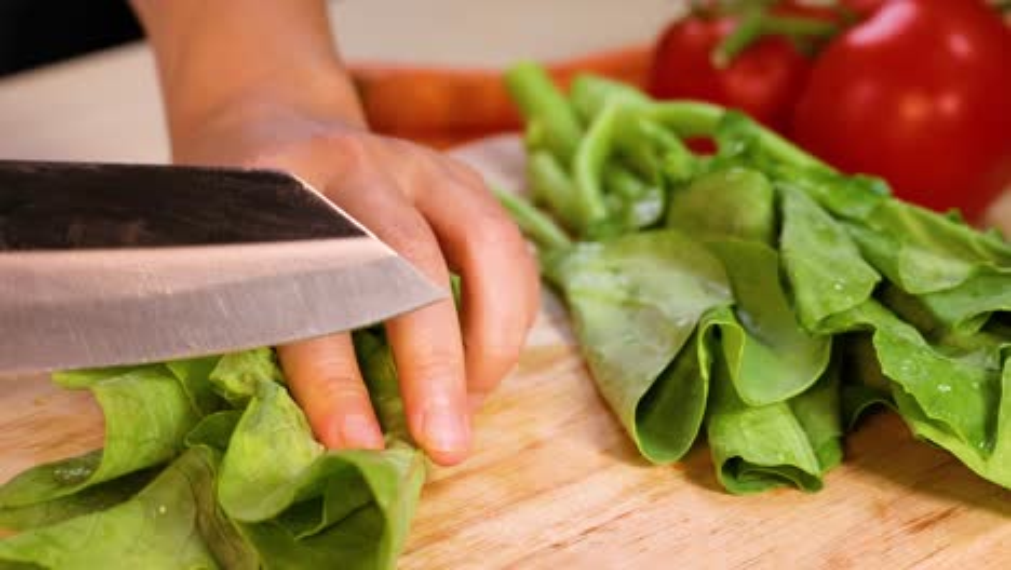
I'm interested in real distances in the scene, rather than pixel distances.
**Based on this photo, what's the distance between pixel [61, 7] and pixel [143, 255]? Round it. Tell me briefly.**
Estimated: 41 cm.

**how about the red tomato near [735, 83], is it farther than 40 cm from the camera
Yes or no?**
Yes.

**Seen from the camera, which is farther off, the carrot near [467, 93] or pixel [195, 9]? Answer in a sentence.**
The carrot near [467, 93] is more distant.

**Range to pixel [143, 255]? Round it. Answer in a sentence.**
It's about 60 cm away.

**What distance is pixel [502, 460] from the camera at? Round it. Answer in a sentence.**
I'd estimate 66 cm.

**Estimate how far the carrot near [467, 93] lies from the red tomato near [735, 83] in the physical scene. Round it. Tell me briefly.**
Around 12 cm, point to point.

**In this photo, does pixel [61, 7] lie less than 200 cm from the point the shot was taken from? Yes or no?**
Yes.

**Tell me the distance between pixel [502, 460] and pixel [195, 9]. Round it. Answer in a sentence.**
I get 23 cm.

